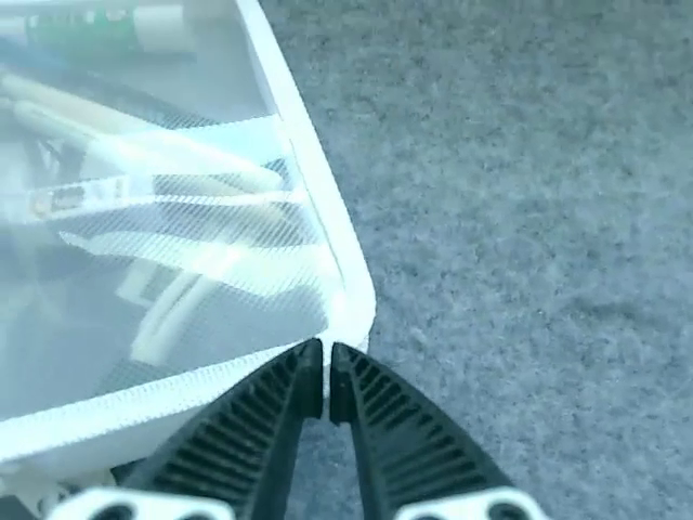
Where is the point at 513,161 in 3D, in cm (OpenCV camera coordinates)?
(6.5, -4.2, 20.6)

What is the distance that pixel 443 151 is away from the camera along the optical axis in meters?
0.208

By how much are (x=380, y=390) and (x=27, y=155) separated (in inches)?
6.47

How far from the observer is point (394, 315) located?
17.4 cm

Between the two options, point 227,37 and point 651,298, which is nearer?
point 651,298

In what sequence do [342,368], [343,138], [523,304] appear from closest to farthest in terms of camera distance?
1. [342,368]
2. [523,304]
3. [343,138]

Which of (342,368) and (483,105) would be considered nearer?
(342,368)

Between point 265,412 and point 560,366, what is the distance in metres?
0.113

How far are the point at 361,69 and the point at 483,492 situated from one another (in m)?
0.196

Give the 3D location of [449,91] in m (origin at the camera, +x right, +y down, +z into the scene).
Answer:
(0.041, -0.077, 0.223)

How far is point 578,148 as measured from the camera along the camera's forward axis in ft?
0.690

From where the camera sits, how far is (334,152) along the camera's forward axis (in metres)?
0.206

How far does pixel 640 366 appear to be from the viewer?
0.170 metres

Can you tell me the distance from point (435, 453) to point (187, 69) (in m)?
0.205

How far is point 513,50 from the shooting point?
235mm

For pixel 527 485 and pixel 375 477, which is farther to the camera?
pixel 527 485

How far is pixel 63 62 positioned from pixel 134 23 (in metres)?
0.037

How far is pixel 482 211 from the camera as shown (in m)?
0.195

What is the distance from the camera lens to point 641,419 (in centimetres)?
16.2

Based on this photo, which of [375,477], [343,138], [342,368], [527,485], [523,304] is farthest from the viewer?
[343,138]

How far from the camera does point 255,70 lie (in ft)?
0.705

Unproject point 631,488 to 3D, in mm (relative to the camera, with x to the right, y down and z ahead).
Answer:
(85, 71, 153)

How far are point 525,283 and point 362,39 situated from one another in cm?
14.0
